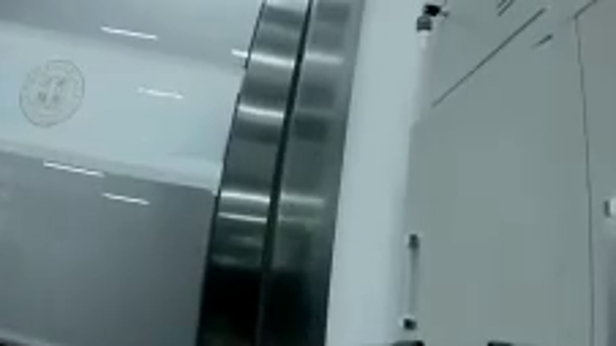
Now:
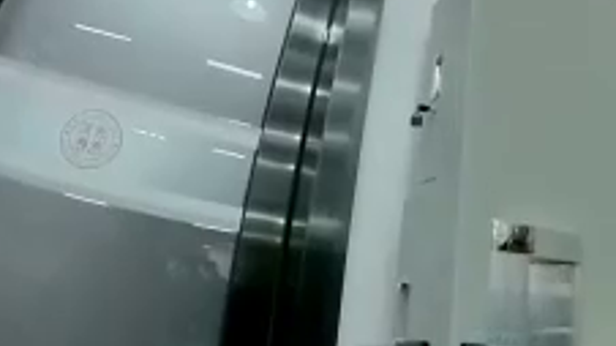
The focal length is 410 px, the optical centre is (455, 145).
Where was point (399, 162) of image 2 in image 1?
[404, 86]
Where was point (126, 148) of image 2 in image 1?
[89, 101]
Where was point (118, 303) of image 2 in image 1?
[79, 281]
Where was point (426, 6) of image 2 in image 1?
out of view
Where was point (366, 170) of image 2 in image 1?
[361, 96]
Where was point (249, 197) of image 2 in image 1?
[230, 149]
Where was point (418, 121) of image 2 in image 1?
[424, 27]
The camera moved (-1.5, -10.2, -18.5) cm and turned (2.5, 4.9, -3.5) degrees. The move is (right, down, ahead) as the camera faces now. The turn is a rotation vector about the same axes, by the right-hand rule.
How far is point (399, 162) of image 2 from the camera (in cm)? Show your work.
Match in image 1: (404, 86)
Lens distortion: small
Without the rotation = (404, 86) rotated by (-2.5, -4.9, 3.5) degrees = (372, 99)
Shift in y = 99 − 162 = -63 px
Pixels from centre = 99 − 145 = -46 px
Depth = (focal length × move down − pixels from centre × move ahead) ÷ shift = (410 × (-10.2) − (-46) × (-18.5)) ÷ (-63) = (-4182 − 851) ÷ (-63) = -5033 ÷ (-63) = 79.9 cm
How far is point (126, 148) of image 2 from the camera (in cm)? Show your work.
Match in image 1: (89, 101)
Lens distortion: too large to triangulate
Depth ≈ 71.9 cm
